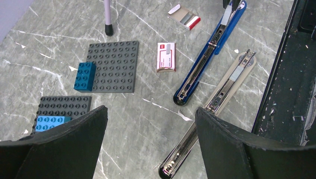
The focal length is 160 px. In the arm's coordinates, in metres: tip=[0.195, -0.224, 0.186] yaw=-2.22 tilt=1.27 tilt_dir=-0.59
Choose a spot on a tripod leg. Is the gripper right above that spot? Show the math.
Tripod leg: pixel (108, 19)
Spot straight below the gripper: (171, 132)
Offset right in the image ≈ -0.139 m
Offset up in the image ≈ 0.260 m
Image right, in the arm's axes = (cos(yaw), sin(yaw)) = (cos(-2.22), sin(-2.22)) = (-0.605, -0.797)
Image up, in the arm's axes = (-sin(yaw), cos(yaw)) = (0.797, -0.605)
Move = offset right * image right + offset up * image up = -0.139 * (-0.605, -0.797) + 0.260 * (0.797, -0.605) = (0.291, -0.047) m
Goal = tip + move = (0.195, -0.224) + (0.291, -0.047) = (0.486, -0.271) m
Distance to move = sqrt(0.291^2 + (-0.047)^2) = 0.295 m
Lined up (within 0.02 m)? 0.295 >= 0.02, so no
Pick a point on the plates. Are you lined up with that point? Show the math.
Plates: pixel (113, 67)
Spot straight below the gripper: (171, 132)
Offset right in the image ≈ -0.127 m
Offset up in the image ≈ 0.144 m
Image right, in the arm's axes = (cos(yaw), sin(yaw)) = (cos(-2.22), sin(-2.22)) = (-0.605, -0.797)
Image up, in the arm's axes = (-sin(yaw), cos(yaw)) = (0.797, -0.605)
Move = offset right * image right + offset up * image up = -0.127 * (-0.605, -0.797) + 0.144 * (0.797, -0.605) = (0.192, 0.014) m
Goal = tip + move = (0.195, -0.224) + (0.192, 0.014) = (0.387, -0.210) m
Distance to move = sqrt(0.192^2 + 0.014^2) = 0.193 m
Lined up (within 0.02 m)? 0.193 >= 0.02, so no
